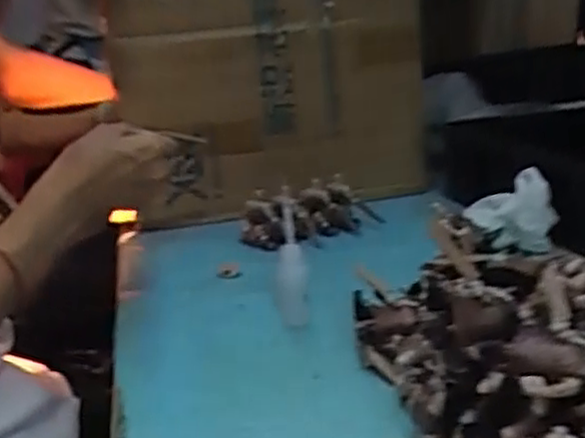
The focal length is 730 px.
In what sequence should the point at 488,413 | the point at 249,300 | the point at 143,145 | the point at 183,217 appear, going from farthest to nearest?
the point at 183,217, the point at 249,300, the point at 143,145, the point at 488,413

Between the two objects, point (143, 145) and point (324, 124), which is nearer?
point (143, 145)

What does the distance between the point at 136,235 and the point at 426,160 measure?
0.366m

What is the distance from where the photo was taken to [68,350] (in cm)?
120.0

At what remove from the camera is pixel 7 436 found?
1.998 feet

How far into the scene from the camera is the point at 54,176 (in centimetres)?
55.9

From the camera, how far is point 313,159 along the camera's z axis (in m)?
0.879

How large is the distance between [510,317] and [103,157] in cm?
35.7

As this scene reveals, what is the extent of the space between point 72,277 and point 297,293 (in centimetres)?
58.5

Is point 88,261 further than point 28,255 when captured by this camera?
Yes

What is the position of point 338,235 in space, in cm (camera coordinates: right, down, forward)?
(4.9, 1.8, 77.5)

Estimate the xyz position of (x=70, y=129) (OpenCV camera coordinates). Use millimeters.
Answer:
(-471, -190, 1553)

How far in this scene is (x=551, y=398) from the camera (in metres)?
0.354

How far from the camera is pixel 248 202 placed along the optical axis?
786 mm

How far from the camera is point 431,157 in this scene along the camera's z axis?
2.896ft

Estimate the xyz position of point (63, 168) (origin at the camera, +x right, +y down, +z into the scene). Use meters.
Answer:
(-0.176, -0.039, 0.561)

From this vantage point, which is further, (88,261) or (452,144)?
(88,261)

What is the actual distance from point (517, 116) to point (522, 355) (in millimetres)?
578

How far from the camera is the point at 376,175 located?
3.166ft

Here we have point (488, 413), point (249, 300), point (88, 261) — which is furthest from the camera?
point (88, 261)

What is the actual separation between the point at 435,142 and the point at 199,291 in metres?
0.350

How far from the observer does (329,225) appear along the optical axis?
79.1 centimetres

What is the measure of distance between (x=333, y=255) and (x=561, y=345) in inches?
16.26
